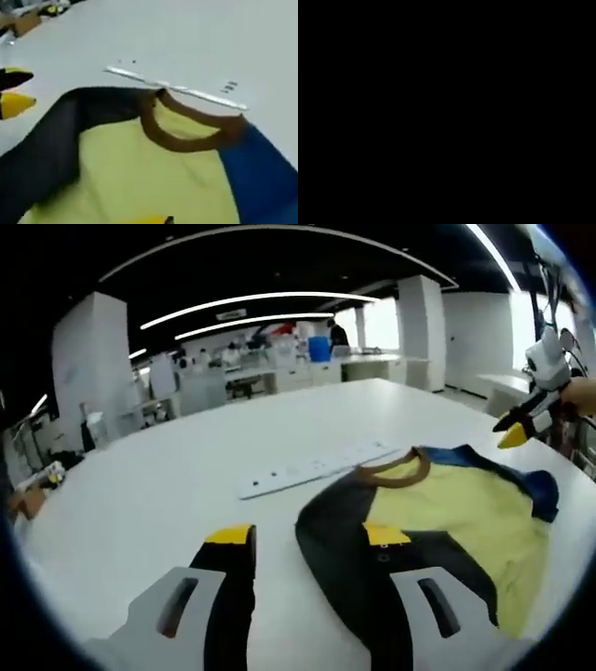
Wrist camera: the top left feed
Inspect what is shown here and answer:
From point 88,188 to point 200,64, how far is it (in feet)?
0.820

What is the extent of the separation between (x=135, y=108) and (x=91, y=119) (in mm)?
68

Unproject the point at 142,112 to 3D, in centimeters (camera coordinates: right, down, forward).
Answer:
(-0.8, 0.0, 31.3)

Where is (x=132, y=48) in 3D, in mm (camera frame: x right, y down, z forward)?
(-39, -130, 498)

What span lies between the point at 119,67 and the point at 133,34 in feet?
0.516

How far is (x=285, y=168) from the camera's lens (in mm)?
190

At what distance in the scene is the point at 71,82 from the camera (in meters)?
0.467

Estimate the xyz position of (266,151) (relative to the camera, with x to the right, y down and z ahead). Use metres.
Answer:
(0.111, 0.039, 0.209)

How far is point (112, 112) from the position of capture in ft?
1.093

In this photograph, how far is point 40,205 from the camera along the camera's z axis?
0.823 feet

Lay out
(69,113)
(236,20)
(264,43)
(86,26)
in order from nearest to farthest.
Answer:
(69,113) < (264,43) < (236,20) < (86,26)

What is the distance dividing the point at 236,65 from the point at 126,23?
407mm

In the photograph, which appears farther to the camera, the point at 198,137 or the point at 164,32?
the point at 164,32

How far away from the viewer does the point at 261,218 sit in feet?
0.535

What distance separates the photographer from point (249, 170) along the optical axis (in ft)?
0.664

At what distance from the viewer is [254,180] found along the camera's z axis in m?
0.195

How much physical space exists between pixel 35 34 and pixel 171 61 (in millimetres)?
849

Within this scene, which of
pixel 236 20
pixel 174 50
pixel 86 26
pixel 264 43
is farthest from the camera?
pixel 86 26

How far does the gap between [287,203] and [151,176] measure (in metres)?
0.130

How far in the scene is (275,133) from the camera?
0.229 meters

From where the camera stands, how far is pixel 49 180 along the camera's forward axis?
246 mm

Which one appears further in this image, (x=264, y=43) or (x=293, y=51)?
(x=264, y=43)

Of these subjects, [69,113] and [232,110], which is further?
[69,113]
